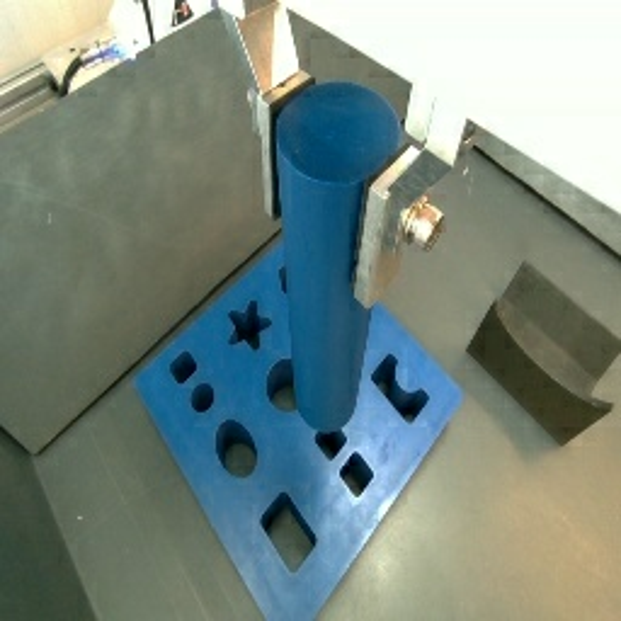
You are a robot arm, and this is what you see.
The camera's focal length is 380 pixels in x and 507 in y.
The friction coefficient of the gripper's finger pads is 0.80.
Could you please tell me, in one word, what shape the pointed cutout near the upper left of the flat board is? Star
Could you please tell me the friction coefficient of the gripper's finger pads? The friction coefficient of the gripper's finger pads is 0.80.
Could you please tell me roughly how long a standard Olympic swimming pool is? A standard Olympic swimming pool is 50 metres long.
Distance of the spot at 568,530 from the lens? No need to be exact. About 36 centimeters
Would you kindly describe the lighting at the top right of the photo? The top right is very bright and looks washed out to white.
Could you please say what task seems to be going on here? Inserting a peg into a hole
